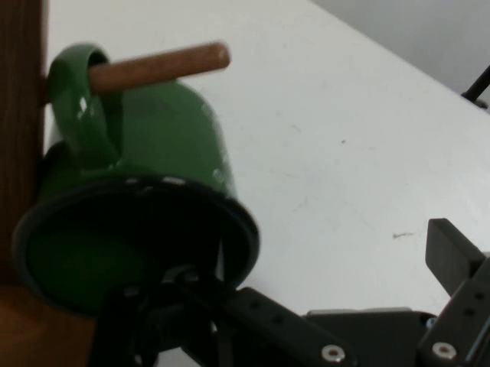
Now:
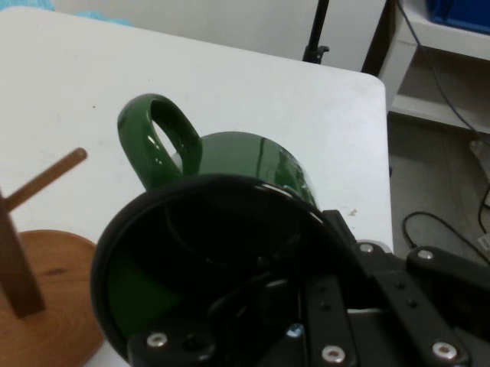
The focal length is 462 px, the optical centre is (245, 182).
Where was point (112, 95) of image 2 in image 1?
[235, 46]
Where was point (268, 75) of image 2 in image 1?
[429, 101]
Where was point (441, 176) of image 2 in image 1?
out of view
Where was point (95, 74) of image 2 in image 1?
[224, 14]
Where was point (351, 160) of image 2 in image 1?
out of view
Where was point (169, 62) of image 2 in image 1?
[315, 37]
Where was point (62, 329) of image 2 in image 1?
[45, 341]
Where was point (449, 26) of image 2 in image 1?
out of view
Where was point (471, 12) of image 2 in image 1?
out of view
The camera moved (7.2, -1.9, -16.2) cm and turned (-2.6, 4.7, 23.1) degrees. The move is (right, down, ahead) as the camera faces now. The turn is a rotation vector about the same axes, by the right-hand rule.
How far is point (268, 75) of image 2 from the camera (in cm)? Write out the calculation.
Same point in image 1: (429, 101)
Lens distortion: small
Corrected for the turn = (429, 101) rotated by (2.6, -4.7, -23.1) degrees = (340, 24)
Shift in x = 340 - 268 = 72 px
Pixels from centre = 340 - 245 = 95 px
Depth = (focal length * move right - pixels from centre * move ahead) / shift = (462 * 7.2 - 95 * (-16.2)) / 72 = (3326.4 - (-1539)) / 72 = 4865.4 / 72 = 67.6 cm
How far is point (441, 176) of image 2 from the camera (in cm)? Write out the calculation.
Same point in image 1: out of view, so can't triangulate
Estimated depth ≈ 142.0 cm
